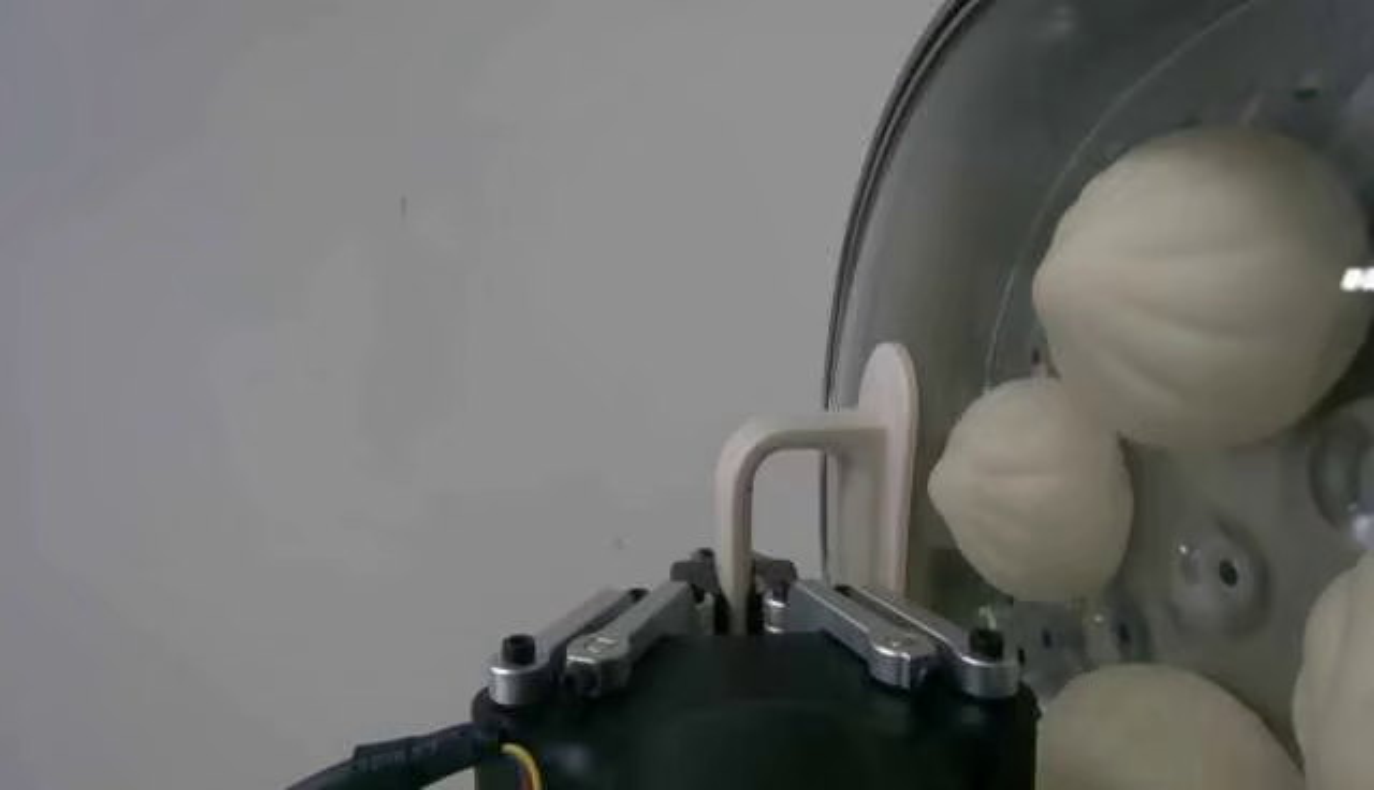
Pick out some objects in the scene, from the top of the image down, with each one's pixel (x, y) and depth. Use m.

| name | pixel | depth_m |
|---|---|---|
| metal steamer tray | [1001, 114] | 0.218 |
| white steamed bun | [1190, 295] | 0.150 |
| white steamed bun | [1033, 492] | 0.227 |
| white steamed bun | [1115, 726] | 0.185 |

